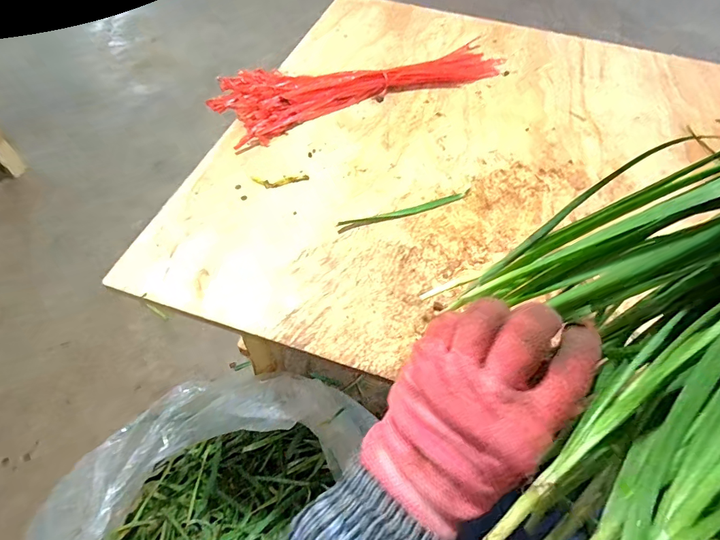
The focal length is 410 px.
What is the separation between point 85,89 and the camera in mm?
1162

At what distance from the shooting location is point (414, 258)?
374 millimetres

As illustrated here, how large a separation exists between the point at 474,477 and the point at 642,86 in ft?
1.974

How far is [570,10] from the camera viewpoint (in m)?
1.979

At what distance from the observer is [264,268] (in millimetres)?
365

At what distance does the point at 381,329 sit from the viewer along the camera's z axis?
332 millimetres

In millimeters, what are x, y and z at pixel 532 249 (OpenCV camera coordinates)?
(116, -14, 275)

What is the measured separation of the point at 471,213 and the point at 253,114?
272 mm

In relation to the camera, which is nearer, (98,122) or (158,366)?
(158,366)

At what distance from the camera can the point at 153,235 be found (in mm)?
374

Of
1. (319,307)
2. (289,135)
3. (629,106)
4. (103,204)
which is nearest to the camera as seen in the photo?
(319,307)

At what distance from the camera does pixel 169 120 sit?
125.6 centimetres

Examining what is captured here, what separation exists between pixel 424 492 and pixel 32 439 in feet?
2.694

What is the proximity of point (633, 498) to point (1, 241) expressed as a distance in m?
1.205

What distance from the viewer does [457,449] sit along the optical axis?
7.87 inches

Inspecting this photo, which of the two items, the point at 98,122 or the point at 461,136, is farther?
the point at 98,122

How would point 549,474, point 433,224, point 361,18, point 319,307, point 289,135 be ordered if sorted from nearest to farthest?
point 549,474 < point 319,307 < point 433,224 < point 289,135 < point 361,18

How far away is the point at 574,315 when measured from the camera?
0.225m

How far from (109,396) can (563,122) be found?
0.895 metres

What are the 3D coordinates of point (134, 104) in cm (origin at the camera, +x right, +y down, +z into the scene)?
(-68.5, -50.3, 123.8)

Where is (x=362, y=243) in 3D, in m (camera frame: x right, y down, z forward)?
(0.002, -0.025, 0.381)

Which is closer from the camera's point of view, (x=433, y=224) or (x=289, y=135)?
(x=433, y=224)

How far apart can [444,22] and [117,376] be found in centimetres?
86.9
